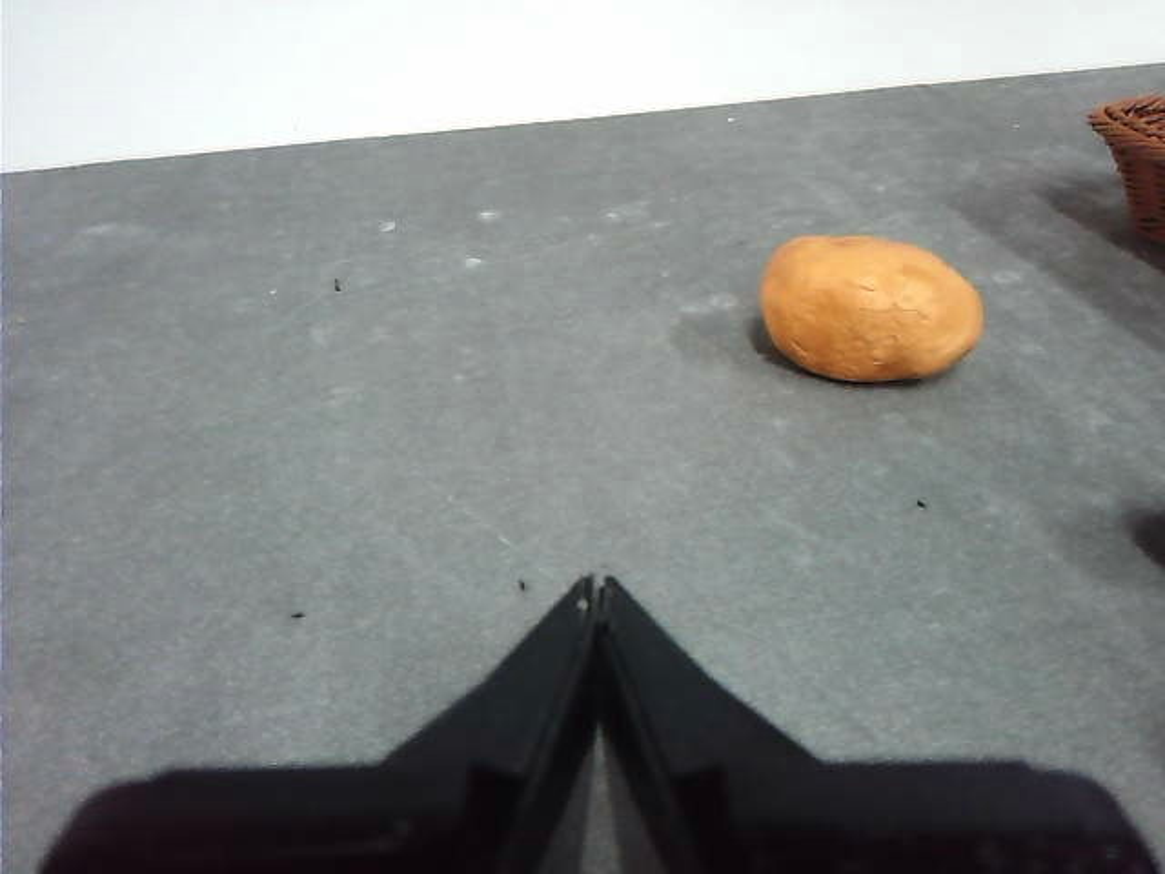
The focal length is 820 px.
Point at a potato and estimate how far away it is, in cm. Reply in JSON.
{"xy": [871, 308], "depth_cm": 33.8}
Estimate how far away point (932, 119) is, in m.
0.669
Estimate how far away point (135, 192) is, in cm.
59.9
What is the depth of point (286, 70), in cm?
65.3
